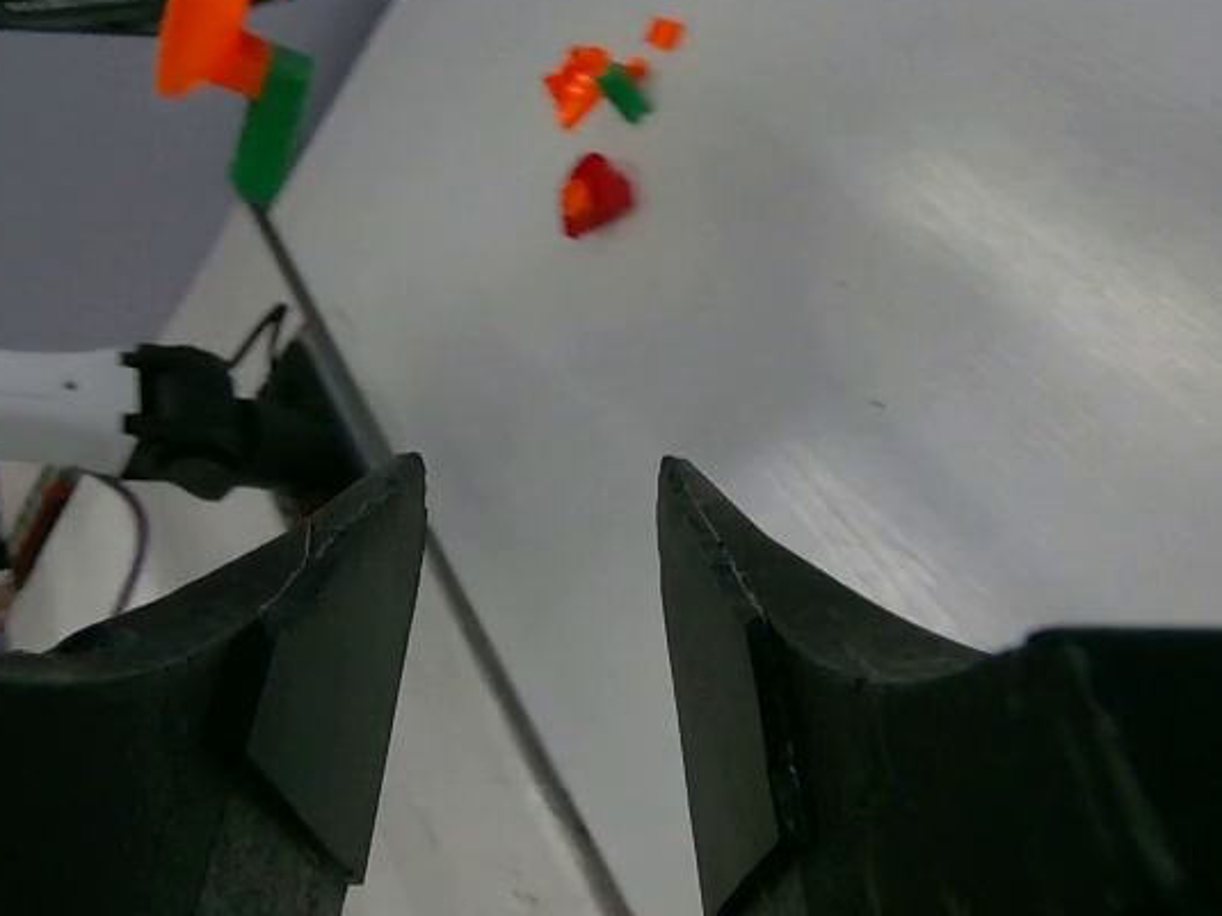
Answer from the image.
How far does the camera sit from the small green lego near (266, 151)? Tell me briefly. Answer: The z-distance from the camera to the small green lego near (266, 151) is 21 cm.
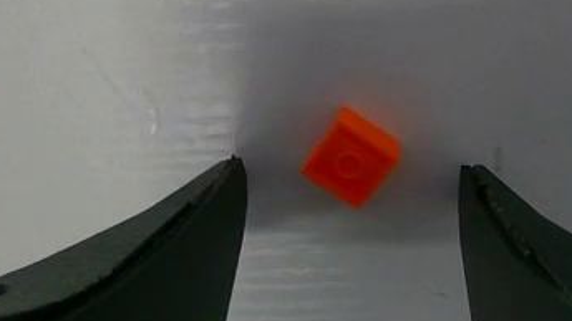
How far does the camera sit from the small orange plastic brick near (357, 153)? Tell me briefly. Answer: The z-distance from the camera to the small orange plastic brick near (357, 153) is 15 cm.
